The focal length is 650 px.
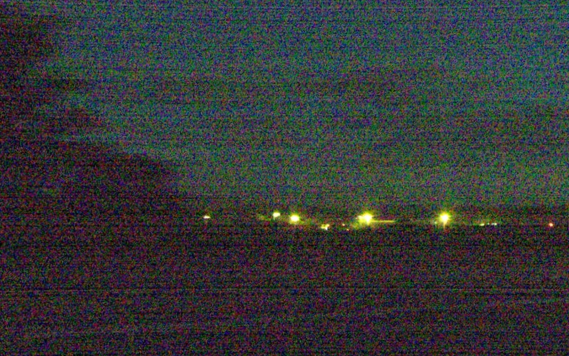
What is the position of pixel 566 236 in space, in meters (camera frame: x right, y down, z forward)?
(6.16, 1.21, 13.71)

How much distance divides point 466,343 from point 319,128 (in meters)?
27.1

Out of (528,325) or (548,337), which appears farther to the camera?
(528,325)

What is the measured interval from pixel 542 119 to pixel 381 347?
1476 inches

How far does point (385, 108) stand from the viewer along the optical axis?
117 feet

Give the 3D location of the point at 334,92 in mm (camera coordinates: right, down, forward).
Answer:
(2657, -4288, 34406)

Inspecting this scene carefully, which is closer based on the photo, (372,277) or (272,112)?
(372,277)

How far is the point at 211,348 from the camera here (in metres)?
7.22

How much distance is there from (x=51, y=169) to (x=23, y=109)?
14.6 ft

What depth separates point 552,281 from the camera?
1271cm

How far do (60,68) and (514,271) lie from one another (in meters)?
45.4

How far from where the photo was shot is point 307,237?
38.3 ft

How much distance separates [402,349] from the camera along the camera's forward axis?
23.4 ft

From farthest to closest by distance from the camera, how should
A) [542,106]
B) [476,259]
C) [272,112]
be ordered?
1. [542,106]
2. [272,112]
3. [476,259]

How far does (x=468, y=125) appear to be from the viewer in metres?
38.3

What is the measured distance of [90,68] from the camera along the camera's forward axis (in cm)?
5334

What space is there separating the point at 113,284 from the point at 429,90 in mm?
30635

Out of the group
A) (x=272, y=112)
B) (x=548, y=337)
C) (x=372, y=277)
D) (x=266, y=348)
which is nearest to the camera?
(x=266, y=348)

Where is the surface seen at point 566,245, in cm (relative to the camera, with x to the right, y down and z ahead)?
(606, 139, 1353)

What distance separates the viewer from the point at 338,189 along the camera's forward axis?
34.3 meters

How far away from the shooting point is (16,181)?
49.8 meters

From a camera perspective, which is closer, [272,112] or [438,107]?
[272,112]

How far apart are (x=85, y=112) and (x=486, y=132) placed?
32.5 metres
